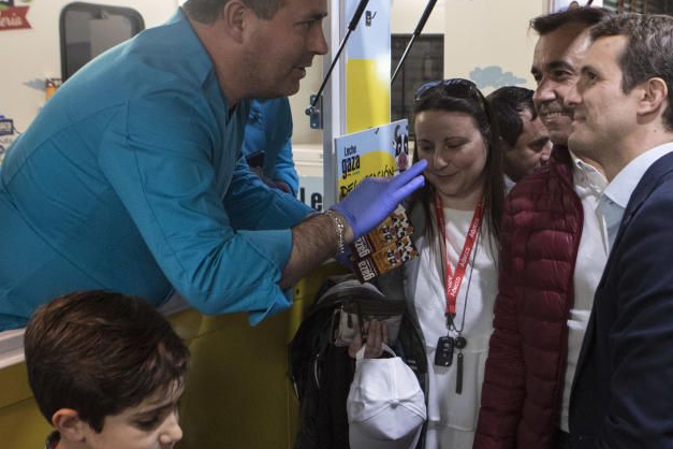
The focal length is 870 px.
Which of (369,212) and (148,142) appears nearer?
(148,142)

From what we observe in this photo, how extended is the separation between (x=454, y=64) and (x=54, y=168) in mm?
7381

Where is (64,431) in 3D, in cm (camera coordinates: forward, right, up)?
(162, -50, -38)

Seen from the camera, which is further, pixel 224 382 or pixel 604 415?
pixel 224 382

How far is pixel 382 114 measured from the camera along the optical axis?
156 inches

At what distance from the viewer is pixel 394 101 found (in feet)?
32.1

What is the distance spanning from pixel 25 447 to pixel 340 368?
1.08 meters

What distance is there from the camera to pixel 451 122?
9.73ft

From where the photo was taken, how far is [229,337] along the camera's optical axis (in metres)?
2.64

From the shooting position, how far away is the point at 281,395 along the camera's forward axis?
3.00 metres

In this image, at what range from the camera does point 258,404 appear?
2854mm

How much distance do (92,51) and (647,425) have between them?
597 centimetres

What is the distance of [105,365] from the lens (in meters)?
1.60

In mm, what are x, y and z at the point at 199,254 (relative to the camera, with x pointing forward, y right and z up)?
(1961, -308, -66)

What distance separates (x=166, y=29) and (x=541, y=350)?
4.42ft

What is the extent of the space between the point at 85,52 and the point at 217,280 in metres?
5.30

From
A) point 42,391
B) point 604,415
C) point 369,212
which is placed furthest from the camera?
point 369,212

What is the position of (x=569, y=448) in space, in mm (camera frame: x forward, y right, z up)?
(2326, 633, -608)

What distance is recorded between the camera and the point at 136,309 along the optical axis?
1711mm

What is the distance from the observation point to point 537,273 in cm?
247

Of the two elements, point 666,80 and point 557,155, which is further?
point 557,155

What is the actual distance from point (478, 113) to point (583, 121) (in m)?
0.97

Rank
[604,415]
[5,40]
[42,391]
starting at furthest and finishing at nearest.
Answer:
[5,40]
[604,415]
[42,391]
